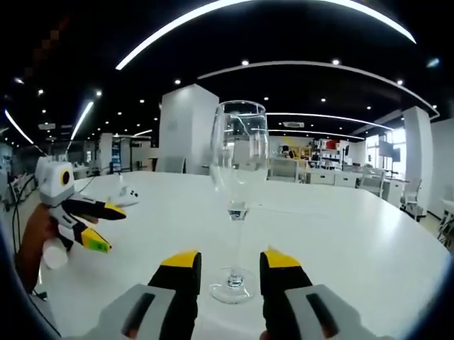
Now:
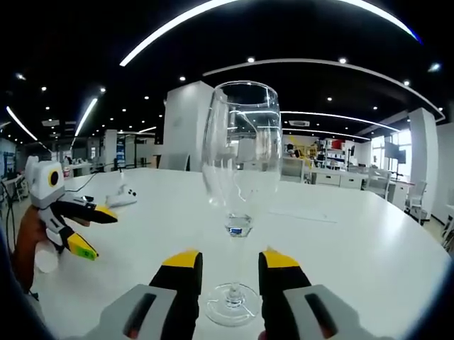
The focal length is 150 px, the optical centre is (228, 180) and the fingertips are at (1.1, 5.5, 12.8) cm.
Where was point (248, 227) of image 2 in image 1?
[245, 209]
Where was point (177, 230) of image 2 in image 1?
[180, 226]
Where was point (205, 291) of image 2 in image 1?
[208, 274]
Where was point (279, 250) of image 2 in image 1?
[280, 249]
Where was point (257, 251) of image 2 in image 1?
[259, 251]
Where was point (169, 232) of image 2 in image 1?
[173, 228]
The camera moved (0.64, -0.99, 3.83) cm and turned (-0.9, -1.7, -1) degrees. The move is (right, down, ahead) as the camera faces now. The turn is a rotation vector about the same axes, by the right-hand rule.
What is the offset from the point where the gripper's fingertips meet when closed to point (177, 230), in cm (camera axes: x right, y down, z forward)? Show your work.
In image 1: (180, 226)
Lens distortion: small
With the camera's turn undone = (180, 226) rotated by (0.9, 1.7, 1) degrees = (184, 222)
Parallax in y = 222 - 230 = -8 px, too small to triangulate
Estimated depth ~ 33.6 cm
Right of the camera ~ -12.4 cm
Down from the camera ~ 12.3 cm
From the fingertips = (right, down, depth) - fingertips = (-12.4, 12.3, 33.6) - (1.1, 5.5, 12.8) = (-13.5, 6.8, 20.8) cm
Between the fingers? no
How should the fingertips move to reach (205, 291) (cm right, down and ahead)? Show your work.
In image 1: (208, 274)
Lens distortion: too large to triangulate
Estimated depth ~ 16.6 cm
Right of the camera ~ -3.3 cm
Down from the camera ~ 15.6 cm
From the fingertips = (right, down, depth) - fingertips = (-3.3, 15.6, 16.6) - (1.1, 5.5, 12.8) = (-4.4, 10.1, 3.8) cm
Between the fingers? no
